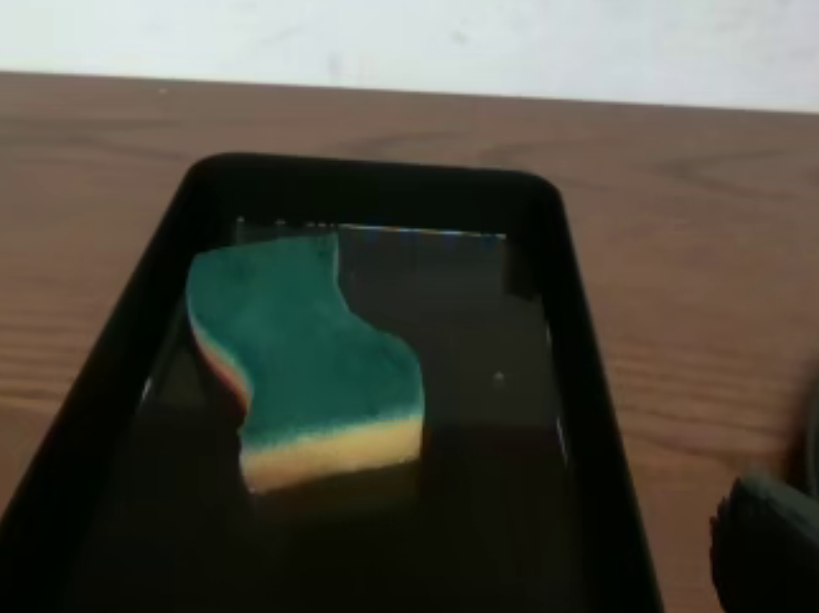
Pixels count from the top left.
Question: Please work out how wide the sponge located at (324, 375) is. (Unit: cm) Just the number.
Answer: 7.1

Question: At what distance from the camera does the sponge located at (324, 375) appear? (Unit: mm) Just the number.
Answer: 308

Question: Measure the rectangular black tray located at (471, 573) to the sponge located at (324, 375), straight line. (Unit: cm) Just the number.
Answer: 8.5

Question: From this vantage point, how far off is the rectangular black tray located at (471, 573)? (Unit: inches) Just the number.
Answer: 10.7

